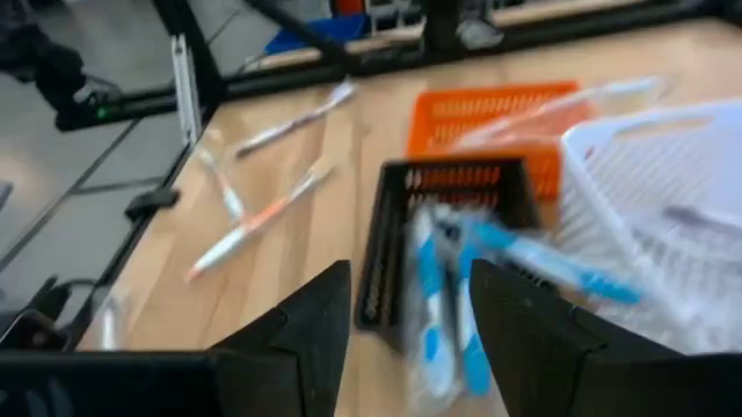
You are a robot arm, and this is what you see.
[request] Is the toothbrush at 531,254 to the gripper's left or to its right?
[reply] right
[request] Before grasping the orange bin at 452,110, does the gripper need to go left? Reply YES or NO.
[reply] NO
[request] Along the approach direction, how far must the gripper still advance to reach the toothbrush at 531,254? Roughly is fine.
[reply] ~0.09 m
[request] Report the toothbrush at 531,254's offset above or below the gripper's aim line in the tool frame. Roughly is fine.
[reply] 0.04 m down
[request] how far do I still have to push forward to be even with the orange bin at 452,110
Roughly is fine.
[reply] ~0.30 m
